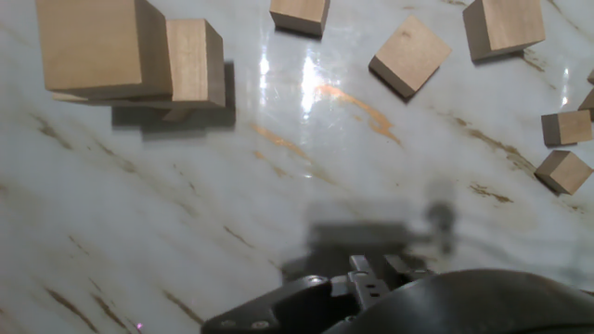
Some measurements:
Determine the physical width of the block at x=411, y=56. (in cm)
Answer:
5.8
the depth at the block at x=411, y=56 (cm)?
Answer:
37.3
